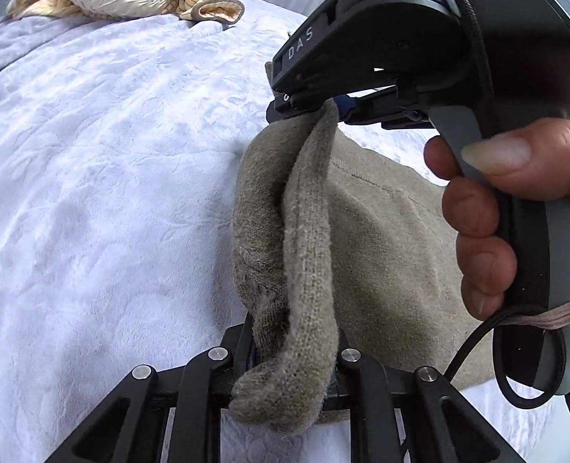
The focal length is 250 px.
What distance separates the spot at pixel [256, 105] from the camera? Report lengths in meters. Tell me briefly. The distance from the camera to the spot at pixel [256, 105] is 0.263 meters.
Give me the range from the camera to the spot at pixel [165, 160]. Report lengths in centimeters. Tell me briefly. From the viewpoint of this photo, the spot at pixel [165, 160] is 17.1 centimeters away.
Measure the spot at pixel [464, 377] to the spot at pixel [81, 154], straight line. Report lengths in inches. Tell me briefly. distance from the spot at pixel [464, 377] to the spot at pixel [81, 154] is roughly 15.2 inches
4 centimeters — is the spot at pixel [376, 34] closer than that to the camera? no
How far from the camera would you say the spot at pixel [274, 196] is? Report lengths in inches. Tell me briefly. The spot at pixel [274, 196] has a depth from the camera of 4.6 inches.
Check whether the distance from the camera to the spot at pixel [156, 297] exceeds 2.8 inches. yes
